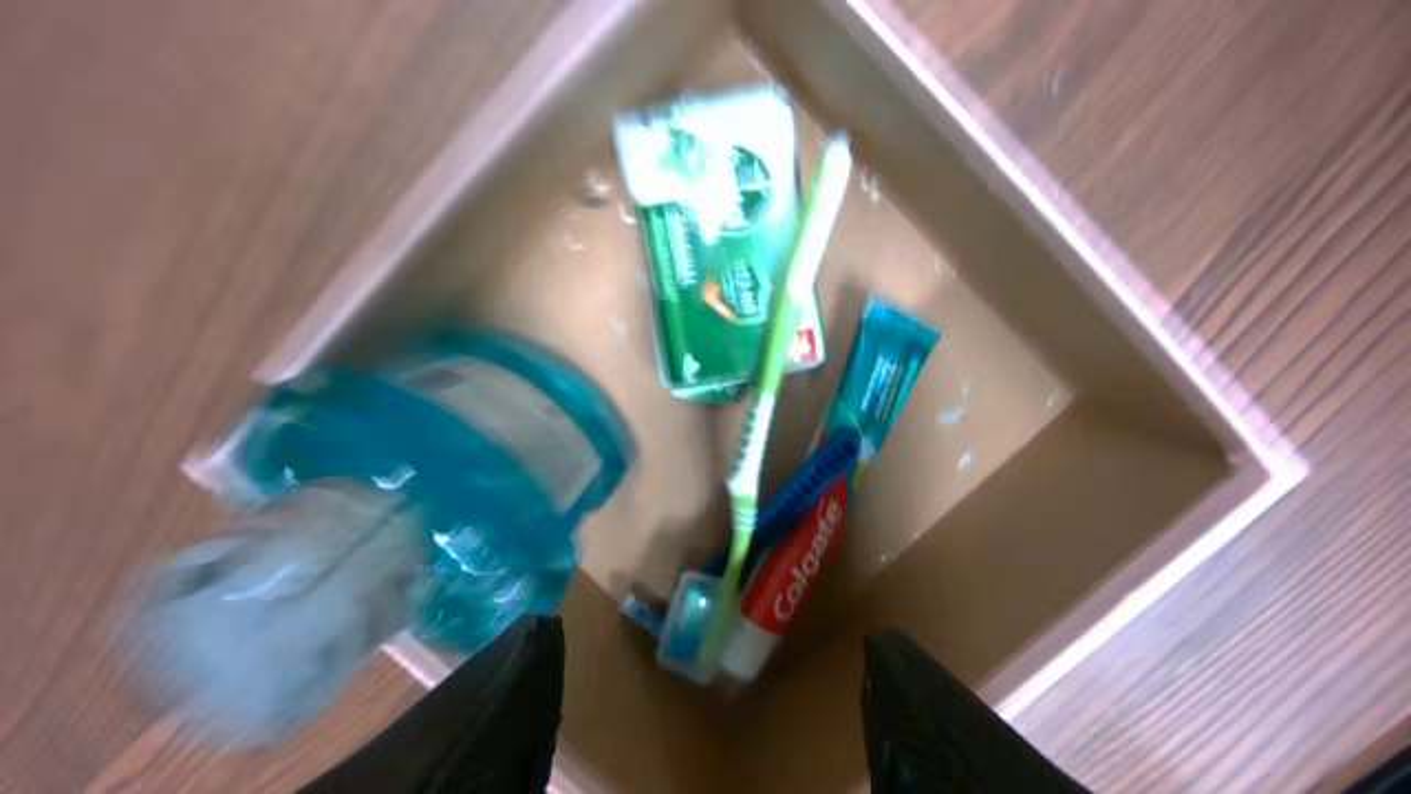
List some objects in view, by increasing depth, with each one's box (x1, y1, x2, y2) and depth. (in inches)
- blue plastic bottle: [234, 329, 635, 653], 6.8 in
- green card pack: [615, 84, 825, 401], 8.9 in
- cardboard box: [258, 0, 1305, 794], 9.6 in
- green toothbrush: [701, 132, 853, 670], 9.7 in
- red Colgate toothpaste tube: [721, 300, 939, 682], 9.9 in

